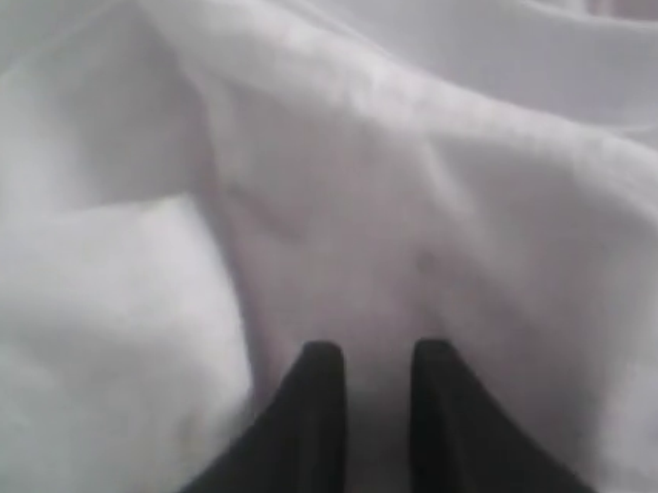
Give me the depth of the spot at pixel (130,68). (in inches)
About 5.4 in
Give me the depth of the spot at pixel (305,276). (in inches)
About 4.9 in
Give me the depth of the spot at pixel (270,472). (in inches)
About 3.3 in
Give me the depth of the spot at pixel (50,139). (in inches)
About 5.3 in
